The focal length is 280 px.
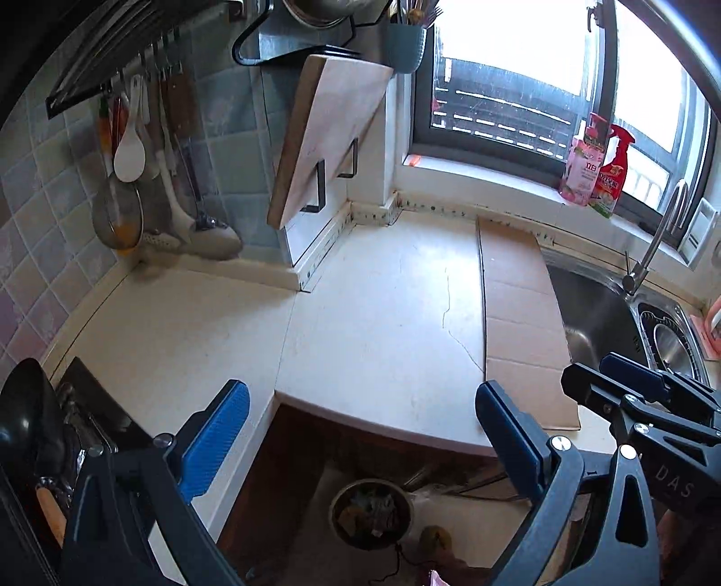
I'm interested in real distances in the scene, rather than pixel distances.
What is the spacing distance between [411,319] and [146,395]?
1.460 feet

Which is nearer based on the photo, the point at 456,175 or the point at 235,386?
the point at 235,386

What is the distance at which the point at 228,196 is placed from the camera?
0.378 metres

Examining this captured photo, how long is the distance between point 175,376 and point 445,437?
0.398 metres

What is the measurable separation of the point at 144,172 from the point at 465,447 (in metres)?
0.609

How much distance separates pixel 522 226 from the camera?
0.602m

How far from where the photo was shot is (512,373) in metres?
0.344

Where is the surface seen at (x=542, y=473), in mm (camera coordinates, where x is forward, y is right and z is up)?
(56, 52, -48)

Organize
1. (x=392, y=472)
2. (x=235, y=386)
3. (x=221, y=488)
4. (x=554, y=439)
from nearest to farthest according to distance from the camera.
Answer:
(x=554, y=439) → (x=235, y=386) → (x=221, y=488) → (x=392, y=472)

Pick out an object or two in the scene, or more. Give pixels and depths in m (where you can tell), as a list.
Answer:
- white counter [369, 316]: 0.433 m
- flat cardboard sheet [522, 325]: 0.402 m
- dark wok [27, 414]
- round bin [371, 513]: 0.727 m

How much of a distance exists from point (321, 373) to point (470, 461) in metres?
0.265

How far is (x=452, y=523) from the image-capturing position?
733 millimetres

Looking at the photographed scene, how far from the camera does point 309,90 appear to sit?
202mm

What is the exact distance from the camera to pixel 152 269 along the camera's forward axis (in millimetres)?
543

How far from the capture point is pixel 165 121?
25.7 cm

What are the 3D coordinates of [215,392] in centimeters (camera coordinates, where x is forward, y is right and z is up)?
(34.1, -20.1, -12.2)

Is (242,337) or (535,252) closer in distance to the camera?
(242,337)

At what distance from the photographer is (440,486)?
53.2 centimetres
